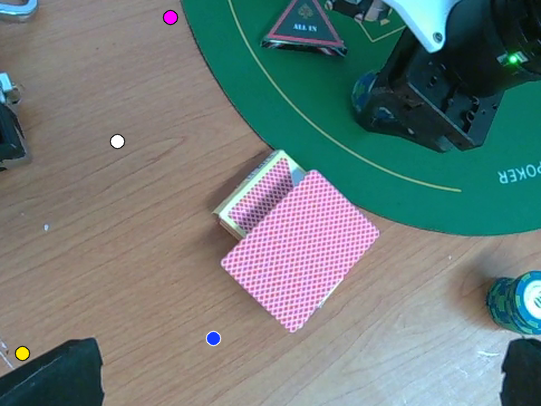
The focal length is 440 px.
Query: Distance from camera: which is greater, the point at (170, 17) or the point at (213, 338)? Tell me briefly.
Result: Probably the point at (170, 17).
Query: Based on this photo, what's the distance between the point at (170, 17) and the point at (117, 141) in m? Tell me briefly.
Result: It's about 0.106m.
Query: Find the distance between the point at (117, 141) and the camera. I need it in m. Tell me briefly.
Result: 0.312m or so.
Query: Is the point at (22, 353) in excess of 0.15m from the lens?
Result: Yes
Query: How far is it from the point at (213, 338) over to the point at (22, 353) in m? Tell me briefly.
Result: My estimate is 0.116m.
